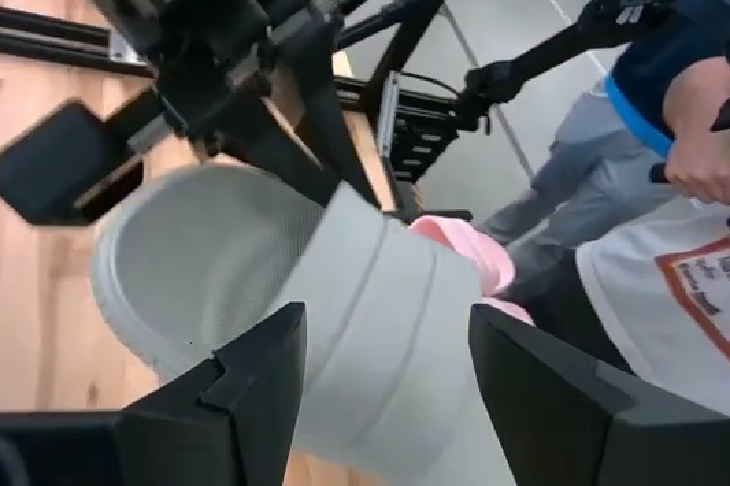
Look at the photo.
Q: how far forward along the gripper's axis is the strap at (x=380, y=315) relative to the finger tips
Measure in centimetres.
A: 3.4 centimetres
